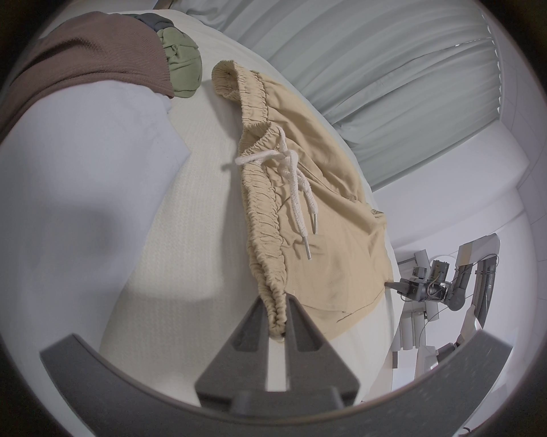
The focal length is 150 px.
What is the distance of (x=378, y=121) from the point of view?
1005mm

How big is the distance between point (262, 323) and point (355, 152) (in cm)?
173.6

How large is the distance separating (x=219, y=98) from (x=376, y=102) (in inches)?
55.69

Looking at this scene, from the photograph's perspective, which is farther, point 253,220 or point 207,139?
point 207,139

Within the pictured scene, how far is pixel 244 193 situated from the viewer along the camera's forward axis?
0.378ft

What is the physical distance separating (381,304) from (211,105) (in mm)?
510

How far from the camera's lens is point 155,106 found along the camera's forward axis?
6.6cm

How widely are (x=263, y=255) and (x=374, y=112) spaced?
153.5 cm

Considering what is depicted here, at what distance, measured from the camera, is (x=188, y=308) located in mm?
67

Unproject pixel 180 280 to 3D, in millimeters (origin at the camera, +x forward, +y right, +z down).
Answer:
(72, -53, 35)

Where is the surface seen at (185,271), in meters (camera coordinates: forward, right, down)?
(0.076, -0.051, 0.031)

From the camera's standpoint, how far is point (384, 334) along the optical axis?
26.1 cm

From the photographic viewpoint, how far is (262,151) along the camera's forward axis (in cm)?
12.8

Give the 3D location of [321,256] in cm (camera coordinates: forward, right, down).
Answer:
(15.2, 5.2, 4.0)

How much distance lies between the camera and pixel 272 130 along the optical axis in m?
0.122

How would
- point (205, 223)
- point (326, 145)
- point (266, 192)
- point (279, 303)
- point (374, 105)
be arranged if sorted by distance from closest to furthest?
point (279, 303)
point (205, 223)
point (266, 192)
point (326, 145)
point (374, 105)

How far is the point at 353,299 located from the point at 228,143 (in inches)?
9.62

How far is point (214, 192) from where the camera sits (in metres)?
0.111

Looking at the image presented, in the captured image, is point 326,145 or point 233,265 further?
point 326,145

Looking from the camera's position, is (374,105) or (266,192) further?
(374,105)

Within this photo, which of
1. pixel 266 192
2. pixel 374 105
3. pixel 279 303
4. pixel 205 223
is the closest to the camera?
pixel 279 303

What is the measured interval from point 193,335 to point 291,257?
87 mm

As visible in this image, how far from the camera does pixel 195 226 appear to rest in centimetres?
9.2
